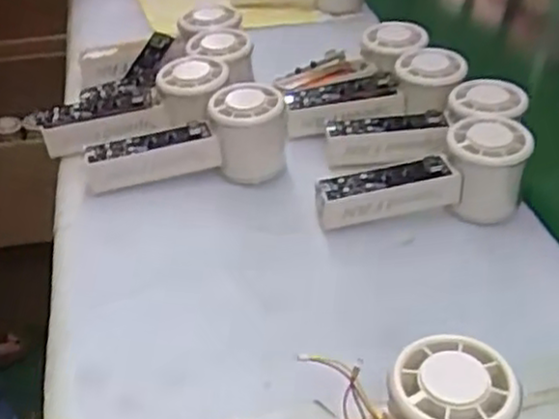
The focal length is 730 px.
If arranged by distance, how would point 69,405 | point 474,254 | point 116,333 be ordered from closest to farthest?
point 69,405 < point 116,333 < point 474,254

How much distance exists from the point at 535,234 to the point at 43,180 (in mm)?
888

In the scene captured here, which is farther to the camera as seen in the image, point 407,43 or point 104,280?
point 407,43

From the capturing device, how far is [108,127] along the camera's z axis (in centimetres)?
55.6

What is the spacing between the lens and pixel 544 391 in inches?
16.30

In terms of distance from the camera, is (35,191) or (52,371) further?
(35,191)

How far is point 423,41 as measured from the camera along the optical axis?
2.153ft

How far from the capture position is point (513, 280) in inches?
19.72

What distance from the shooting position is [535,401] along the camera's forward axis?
410mm

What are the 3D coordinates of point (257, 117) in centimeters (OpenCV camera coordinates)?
(-1.6, -6.7, 52.7)

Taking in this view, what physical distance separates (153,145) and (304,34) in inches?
13.80

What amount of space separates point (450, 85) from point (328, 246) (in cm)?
18.7

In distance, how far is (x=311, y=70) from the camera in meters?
0.655

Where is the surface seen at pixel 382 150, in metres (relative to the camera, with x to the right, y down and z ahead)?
(0.081, -0.047, 0.578)

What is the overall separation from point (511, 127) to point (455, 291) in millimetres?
125

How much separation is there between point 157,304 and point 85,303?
0.045 meters

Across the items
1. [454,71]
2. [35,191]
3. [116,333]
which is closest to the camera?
[116,333]

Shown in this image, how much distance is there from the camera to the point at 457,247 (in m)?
0.519

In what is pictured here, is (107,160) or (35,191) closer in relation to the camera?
(107,160)

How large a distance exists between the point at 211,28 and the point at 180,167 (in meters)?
0.164

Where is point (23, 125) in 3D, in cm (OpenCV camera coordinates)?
(-52.4, -17.3, 146.8)

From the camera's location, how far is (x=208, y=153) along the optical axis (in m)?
0.538

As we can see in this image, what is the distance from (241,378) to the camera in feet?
1.334
